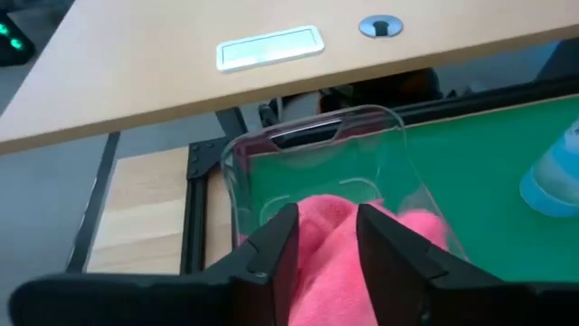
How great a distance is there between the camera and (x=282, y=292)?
0.072 m

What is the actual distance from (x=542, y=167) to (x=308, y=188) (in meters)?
0.241

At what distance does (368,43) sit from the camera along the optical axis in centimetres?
49.6

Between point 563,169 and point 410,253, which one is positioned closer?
point 410,253

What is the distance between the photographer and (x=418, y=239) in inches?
2.95

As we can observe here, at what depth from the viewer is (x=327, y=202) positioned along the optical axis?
0.871 feet

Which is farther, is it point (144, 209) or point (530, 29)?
point (530, 29)

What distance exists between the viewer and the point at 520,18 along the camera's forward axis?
1.616 feet

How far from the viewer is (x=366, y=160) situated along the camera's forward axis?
1.253 ft

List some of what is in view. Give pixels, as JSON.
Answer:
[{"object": "pink towel", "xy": [330, 225]}, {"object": "clear bin", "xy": [363, 118]}]

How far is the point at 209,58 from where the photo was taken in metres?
0.517

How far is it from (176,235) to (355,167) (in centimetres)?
23.1

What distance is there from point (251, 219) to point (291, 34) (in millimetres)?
360

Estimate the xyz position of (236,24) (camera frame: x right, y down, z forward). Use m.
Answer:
(-0.109, -0.278, 0.575)

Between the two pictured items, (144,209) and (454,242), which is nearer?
(454,242)

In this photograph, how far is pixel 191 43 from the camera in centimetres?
55.3

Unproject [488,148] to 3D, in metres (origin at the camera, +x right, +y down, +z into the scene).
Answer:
(0.251, -0.022, 0.371)

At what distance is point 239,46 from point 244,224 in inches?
13.61
